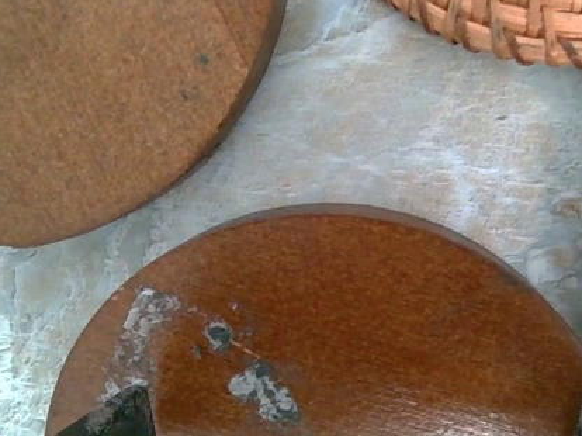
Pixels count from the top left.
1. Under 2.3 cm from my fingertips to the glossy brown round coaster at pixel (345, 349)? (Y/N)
Y
